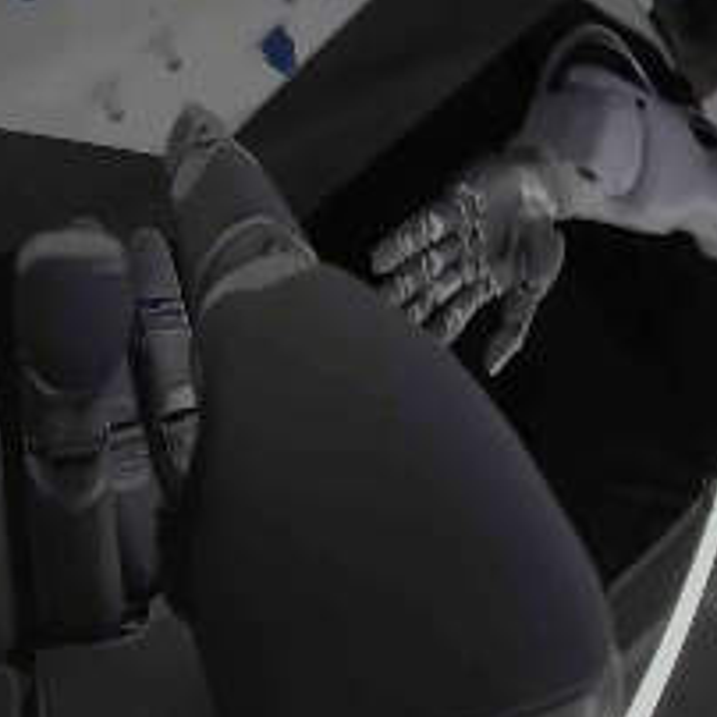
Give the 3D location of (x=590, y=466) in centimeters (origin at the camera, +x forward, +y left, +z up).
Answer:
(112.6, -58.3, -22.0)

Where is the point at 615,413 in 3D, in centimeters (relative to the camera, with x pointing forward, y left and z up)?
(114.0, -65.9, -12.0)

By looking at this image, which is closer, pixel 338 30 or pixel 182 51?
pixel 182 51

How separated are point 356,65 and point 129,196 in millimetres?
228

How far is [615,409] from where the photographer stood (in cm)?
114.1

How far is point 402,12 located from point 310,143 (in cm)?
17.2

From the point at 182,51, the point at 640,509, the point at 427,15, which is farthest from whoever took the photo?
the point at 640,509

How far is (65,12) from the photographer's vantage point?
0.161 m

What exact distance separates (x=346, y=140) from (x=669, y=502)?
3.827 feet

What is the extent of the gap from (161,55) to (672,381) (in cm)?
136.3

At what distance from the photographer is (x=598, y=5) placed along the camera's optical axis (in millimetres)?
1231

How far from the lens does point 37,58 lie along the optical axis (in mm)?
169

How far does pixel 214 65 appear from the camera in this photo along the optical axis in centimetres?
27.4

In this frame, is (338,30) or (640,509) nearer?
(338,30)

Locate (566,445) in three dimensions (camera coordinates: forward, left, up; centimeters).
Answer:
(112.0, -50.9, -17.4)

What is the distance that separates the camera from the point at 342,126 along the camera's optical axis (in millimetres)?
522

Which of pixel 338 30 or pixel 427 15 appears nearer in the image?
pixel 338 30

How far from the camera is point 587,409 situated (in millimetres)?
1130

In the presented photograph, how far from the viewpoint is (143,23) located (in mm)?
201

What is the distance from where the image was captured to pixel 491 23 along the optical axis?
1.718ft

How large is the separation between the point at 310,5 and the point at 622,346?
1136 mm

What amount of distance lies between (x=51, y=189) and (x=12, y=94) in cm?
9.6

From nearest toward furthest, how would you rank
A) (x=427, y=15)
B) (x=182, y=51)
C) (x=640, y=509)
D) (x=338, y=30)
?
(x=182, y=51), (x=338, y=30), (x=427, y=15), (x=640, y=509)
